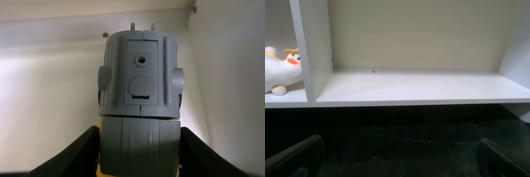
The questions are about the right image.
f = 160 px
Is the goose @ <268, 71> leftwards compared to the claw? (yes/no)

yes

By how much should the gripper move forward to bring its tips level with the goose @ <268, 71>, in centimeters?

18.4cm

